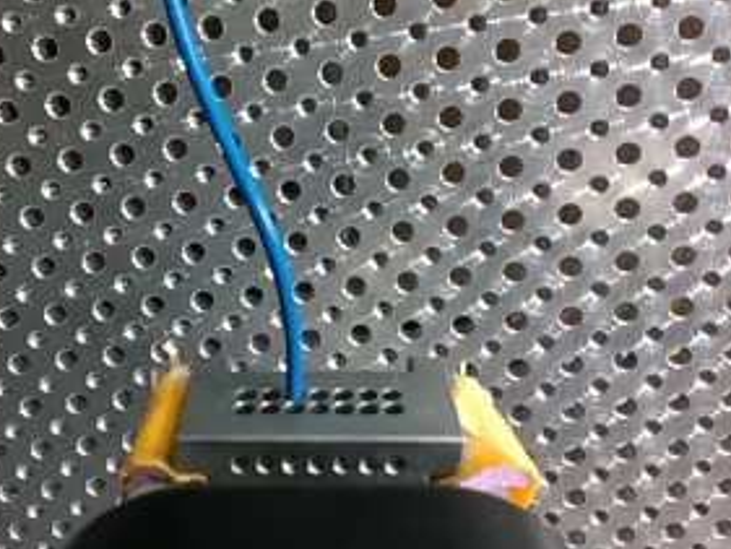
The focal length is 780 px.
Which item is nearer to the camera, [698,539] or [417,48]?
[417,48]

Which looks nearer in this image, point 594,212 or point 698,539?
point 594,212

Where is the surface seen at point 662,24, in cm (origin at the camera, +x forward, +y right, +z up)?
(27.2, 9.8, 8.3)

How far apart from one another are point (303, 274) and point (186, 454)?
0.192 meters

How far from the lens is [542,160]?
0.286m

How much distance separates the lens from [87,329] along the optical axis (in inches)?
12.12

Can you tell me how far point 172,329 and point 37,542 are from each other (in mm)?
125

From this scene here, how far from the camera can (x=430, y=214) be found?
0.961 ft

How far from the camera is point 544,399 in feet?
1.037

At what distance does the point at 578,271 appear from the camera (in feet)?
0.986

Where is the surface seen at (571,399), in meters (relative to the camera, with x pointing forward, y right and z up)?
(0.316, 0.081, -0.049)

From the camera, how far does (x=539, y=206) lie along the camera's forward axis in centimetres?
29.2

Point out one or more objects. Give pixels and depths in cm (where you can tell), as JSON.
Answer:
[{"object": "dark grey connector", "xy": [318, 425], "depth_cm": 11.2}, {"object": "blue cable", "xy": [256, 191]}]

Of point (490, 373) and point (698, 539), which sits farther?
point (698, 539)

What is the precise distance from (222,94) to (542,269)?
13.5 cm

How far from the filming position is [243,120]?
0.282m

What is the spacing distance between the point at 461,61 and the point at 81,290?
0.168m

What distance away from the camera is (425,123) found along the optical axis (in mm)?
282
